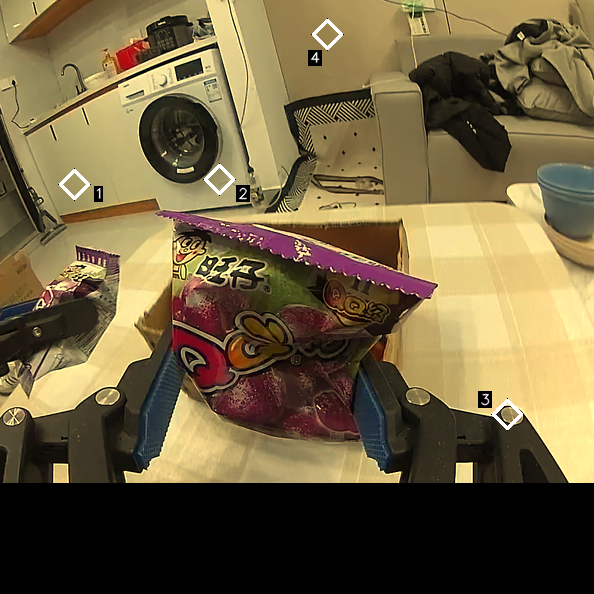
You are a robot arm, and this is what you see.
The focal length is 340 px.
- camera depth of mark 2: 1.98 metres.
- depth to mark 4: 2.13 metres.
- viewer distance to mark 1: 2.51 metres.
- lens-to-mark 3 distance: 0.07 metres.
